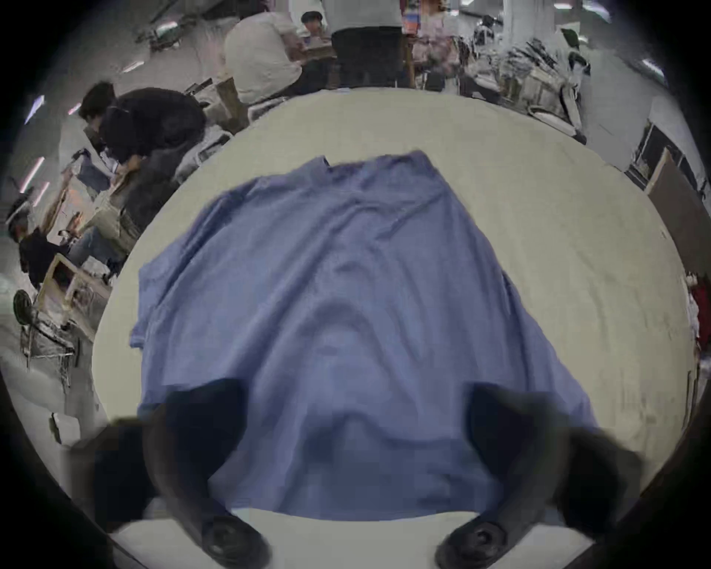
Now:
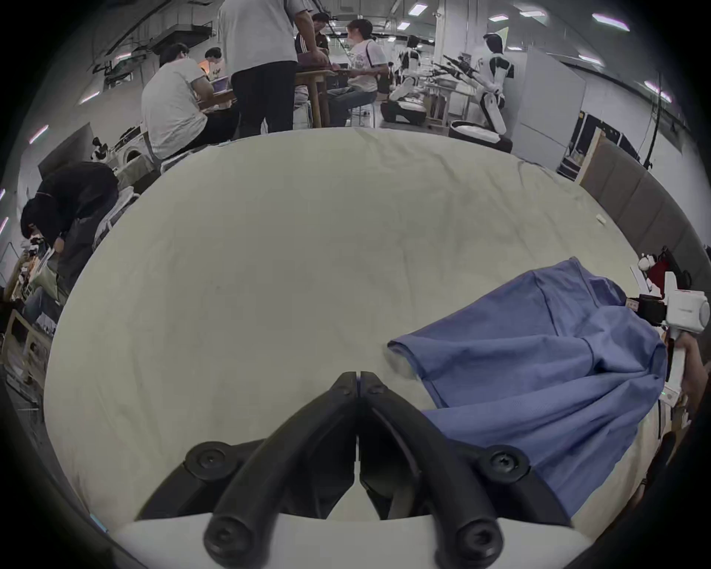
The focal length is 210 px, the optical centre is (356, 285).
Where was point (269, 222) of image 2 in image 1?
[487, 163]
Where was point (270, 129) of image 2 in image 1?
[375, 85]
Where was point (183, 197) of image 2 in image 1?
[341, 123]
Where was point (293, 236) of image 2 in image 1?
[516, 179]
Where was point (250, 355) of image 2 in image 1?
[539, 255]
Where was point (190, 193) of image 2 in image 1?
[350, 120]
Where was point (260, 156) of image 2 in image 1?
[412, 106]
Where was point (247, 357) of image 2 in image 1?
[537, 256]
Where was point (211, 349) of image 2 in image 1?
[506, 247]
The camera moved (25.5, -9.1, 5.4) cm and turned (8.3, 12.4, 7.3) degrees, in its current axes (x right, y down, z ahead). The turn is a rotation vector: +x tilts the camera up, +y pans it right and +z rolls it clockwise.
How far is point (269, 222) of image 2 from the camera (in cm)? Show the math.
Match in image 1: (487, 163)
Lens distortion: too large to triangulate
Depth ≈ 28.0 cm
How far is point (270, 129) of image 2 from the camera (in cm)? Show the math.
Match in image 1: (375, 85)
Lens distortion: too large to triangulate
Depth ≈ 94.1 cm
